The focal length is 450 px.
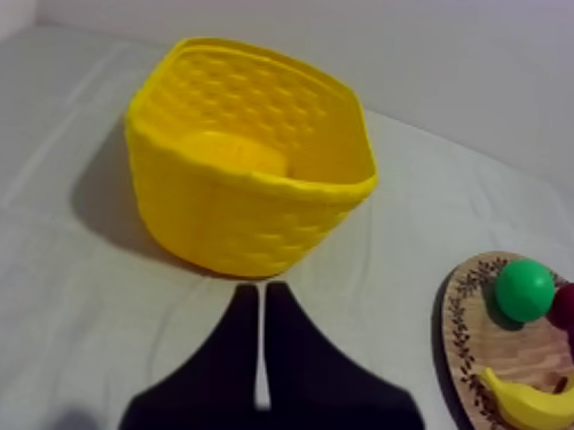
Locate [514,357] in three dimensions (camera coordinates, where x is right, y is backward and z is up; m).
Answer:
(0.239, -0.399, -0.146)

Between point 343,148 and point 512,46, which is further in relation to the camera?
point 512,46

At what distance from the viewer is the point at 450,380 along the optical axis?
35.2 centimetres

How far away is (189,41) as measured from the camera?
41.5 centimetres

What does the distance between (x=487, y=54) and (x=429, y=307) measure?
474 mm

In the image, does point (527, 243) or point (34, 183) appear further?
point (527, 243)

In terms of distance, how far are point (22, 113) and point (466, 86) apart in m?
0.67

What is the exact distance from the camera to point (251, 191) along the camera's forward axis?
0.28 meters

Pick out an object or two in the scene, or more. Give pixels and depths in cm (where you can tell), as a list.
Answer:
- basket (249, 170)
- banana (534, 401): 31.1 cm

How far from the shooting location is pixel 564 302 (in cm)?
45.1

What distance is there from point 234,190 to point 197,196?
0.03 m

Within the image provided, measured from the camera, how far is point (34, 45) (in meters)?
0.56

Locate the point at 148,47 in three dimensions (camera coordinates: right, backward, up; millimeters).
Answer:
(-216, -641, 267)

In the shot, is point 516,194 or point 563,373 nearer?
point 563,373

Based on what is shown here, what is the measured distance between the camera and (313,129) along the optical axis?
47.9 centimetres

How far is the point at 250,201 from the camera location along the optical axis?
11.26 inches

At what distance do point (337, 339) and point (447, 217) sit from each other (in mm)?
281

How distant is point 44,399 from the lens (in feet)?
0.75
